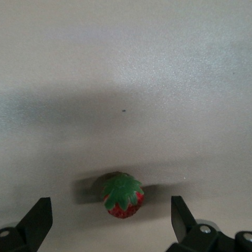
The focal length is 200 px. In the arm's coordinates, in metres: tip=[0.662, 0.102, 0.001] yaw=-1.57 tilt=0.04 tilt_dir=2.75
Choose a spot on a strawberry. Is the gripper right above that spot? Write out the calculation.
Strawberry: pixel (123, 196)
Going straight down, the gripper lands at: (111, 200)
Gap right in the image ≈ 0.010 m
Gap up in the image ≈ 0.014 m
Image right, in the arm's axes = (cos(yaw), sin(yaw)) = (cos(-1.57), sin(-1.57)) = (0.001, -1.000)
Image up, in the arm's axes = (-sin(yaw), cos(yaw)) = (1.000, 0.001)
Move = gap right × image right + gap up × image up = 0.010 × (0.001, -1.000) + 0.014 × (1.000, 0.001) = (0.014, -0.010) m
Goal = tip + move = (0.662, 0.102) + (0.014, -0.010) = (0.676, 0.092) m
Distance to move = √(0.014² + (-0.010)²) = 0.017 m
Lined up (within 0.02 m)? 0.017 < 0.02, so yes
